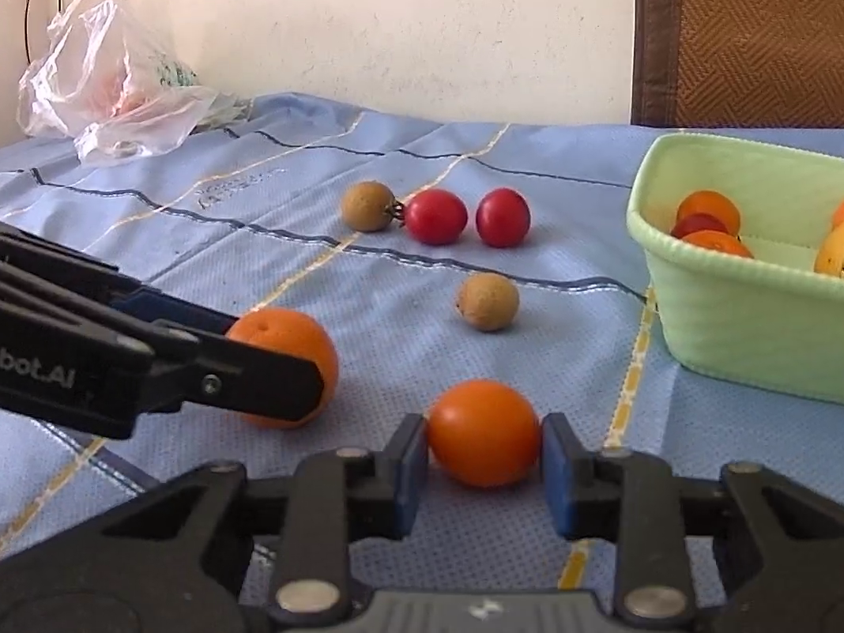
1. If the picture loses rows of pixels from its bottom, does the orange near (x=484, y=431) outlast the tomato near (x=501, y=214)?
no
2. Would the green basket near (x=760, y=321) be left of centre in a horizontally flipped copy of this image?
yes
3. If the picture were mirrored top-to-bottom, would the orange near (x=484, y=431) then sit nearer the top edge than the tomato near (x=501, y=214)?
yes
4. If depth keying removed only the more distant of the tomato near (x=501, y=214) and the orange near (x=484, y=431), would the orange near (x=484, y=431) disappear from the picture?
no
